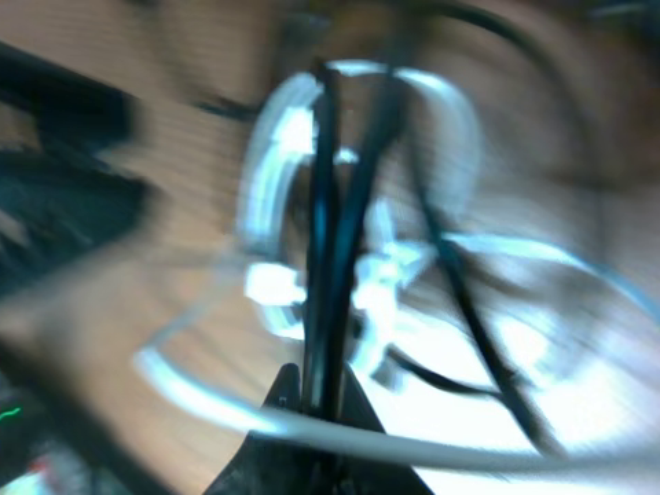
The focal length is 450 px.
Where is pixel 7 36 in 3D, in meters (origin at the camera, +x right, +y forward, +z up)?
(-0.213, 0.280, 0.140)

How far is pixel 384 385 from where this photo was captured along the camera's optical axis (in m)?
0.184

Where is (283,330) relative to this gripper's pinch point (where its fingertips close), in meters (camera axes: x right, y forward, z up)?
(-0.016, 0.111, -0.004)

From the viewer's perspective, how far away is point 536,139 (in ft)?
0.441

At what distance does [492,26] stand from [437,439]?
0.481ft

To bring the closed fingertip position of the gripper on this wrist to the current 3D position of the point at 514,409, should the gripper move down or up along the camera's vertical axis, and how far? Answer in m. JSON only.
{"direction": "down", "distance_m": 0.021}

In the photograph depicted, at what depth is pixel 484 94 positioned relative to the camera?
0.456 feet

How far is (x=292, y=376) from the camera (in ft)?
0.288

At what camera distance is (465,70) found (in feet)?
0.460

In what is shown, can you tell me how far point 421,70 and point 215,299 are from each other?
14.7 centimetres

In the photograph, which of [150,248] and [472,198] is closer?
[472,198]

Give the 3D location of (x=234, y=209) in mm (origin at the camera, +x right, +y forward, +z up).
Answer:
(-45, 206, 18)

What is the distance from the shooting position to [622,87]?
0.397 feet

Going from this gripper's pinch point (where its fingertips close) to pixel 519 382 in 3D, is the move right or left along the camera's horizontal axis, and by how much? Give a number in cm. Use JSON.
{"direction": "right", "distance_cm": 6.9}

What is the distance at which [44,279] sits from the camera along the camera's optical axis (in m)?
0.088

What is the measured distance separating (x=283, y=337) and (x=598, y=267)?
129mm

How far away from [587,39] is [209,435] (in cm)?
25.7

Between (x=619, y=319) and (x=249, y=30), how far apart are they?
6.55 inches

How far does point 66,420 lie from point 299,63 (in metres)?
0.351

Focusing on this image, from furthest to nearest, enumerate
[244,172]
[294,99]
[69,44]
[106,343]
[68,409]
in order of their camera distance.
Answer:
[68,409]
[106,343]
[69,44]
[244,172]
[294,99]

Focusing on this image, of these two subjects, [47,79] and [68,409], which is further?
[68,409]

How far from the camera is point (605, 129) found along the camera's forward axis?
4.92 inches

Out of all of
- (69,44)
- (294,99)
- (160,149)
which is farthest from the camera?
(69,44)

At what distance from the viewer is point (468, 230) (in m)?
0.151

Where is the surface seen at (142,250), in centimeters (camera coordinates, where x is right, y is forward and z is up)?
(-10.9, 25.3, -0.2)

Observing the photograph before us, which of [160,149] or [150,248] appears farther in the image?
[150,248]

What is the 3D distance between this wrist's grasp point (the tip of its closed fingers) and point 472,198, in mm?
90
